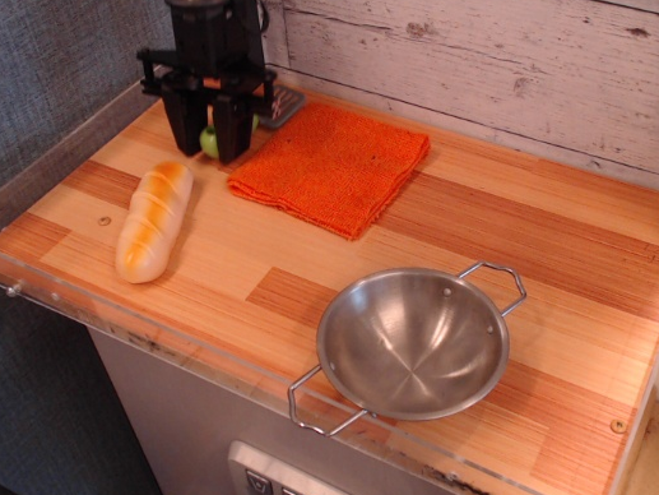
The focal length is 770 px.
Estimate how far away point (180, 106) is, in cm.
51.4
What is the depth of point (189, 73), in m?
0.495
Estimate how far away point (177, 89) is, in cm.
51.0
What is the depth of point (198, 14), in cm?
47.1
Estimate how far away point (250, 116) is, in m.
0.524
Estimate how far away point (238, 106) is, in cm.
50.0
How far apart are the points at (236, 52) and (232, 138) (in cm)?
5.6
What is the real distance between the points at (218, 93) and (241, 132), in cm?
3.3
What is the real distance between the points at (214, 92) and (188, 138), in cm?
4.3
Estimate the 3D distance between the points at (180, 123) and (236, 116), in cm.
4.5
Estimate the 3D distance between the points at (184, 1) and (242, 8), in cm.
5.1
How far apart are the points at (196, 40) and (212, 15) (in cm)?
1.9
